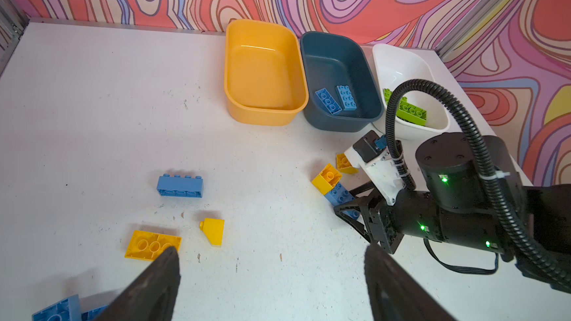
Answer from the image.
Input: If the arm on the image's right takes whichever of the two is further right, which does it take, the square yellow brick at (147, 245) or the blue lego at (55, 320)? Answer in JSON.
Output: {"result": "the square yellow brick"}
Input: If objects are stored in an array ordered by image column, with index 0 at the left, which gets the last index: the blue lego at (55, 320) or the square yellow brick at (147, 245)? Answer in JSON.
Output: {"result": "the square yellow brick"}
